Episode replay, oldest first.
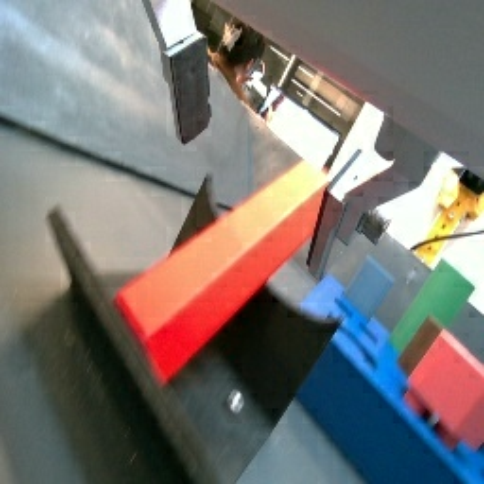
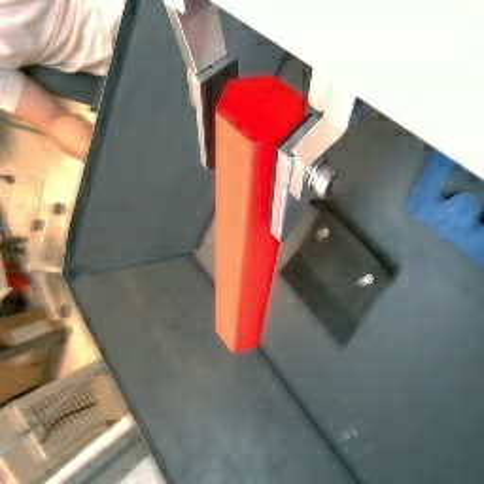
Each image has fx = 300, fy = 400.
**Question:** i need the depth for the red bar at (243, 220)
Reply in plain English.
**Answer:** The camera's distance to the red bar at (243, 220) comes out to 14.0 centimetres.

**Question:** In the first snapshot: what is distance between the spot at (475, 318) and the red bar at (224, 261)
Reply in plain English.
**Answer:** The Euclidean distance from the spot at (475, 318) to the red bar at (224, 261) measures 54.1 centimetres.

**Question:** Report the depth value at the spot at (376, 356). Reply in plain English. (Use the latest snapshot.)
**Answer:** The distance from the camera to the spot at (376, 356) is 40.8 centimetres.

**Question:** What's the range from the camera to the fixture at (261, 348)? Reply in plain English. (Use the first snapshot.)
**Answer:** The z-distance from the camera to the fixture at (261, 348) is 19.1 centimetres.

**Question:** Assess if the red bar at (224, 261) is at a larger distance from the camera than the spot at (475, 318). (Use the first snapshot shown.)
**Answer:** Nope.

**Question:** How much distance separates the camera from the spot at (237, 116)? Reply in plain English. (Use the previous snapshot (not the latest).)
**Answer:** The distance between the lens and the spot at (237, 116) is 64.8 centimetres.

